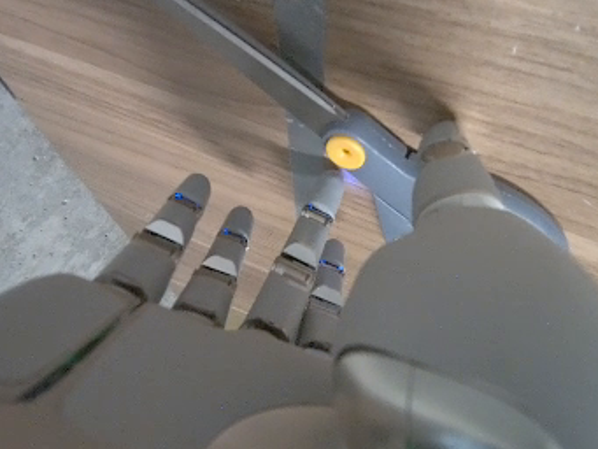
- Judge whether the scissors at (x=309, y=102) lies more than 7 cm away from the camera.
- yes
- Find the depth of the point at (x=388, y=14). (in cm)
- It's about 11.9 cm away.
- The point at (x=248, y=192) or the point at (x=249, y=111), farther from camera?
- The point at (x=248, y=192) is further.
- Is the gap between the camera and the point at (x=306, y=127) smaller than 34 cm?
- yes
- hey which is further back, the point at (x=351, y=160) or the point at (x=111, y=41)
- I'd go with the point at (x=111, y=41).
- Give me the depth of the point at (x=221, y=35). (in cm)
- It's 14.2 cm away.
- What is the Euclidean distance between the scissors at (x=309, y=102) and the point at (x=221, y=35)? (in cm)
- About 3.7 cm.
- If you measured straight from the point at (x=388, y=14) to the point at (x=249, y=111) with a ruler, what would you get? (in cm)
- They're about 8.0 cm apart.
